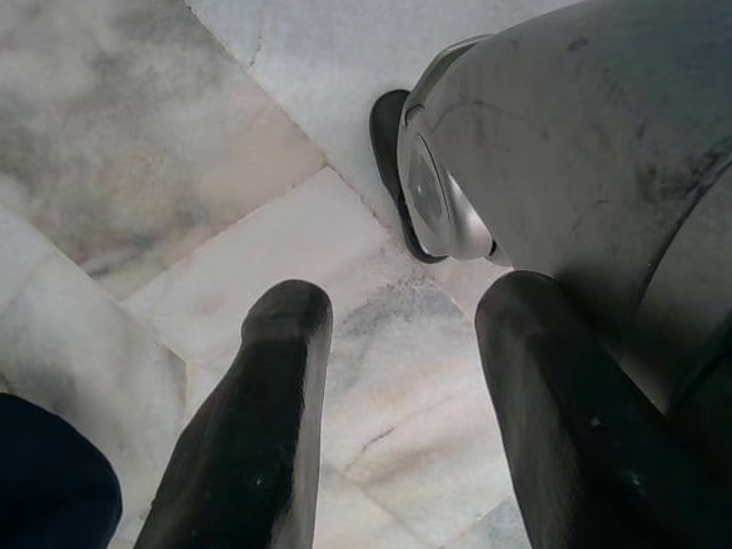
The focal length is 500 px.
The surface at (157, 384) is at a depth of six hundred twenty-eight millimetres.
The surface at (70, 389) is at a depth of six hundred thirty-three millimetres.
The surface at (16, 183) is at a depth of five hundred sixty-one millimetres.
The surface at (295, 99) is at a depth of five hundred thirty-six millimetres.
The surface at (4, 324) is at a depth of six hundred ten millimetres.
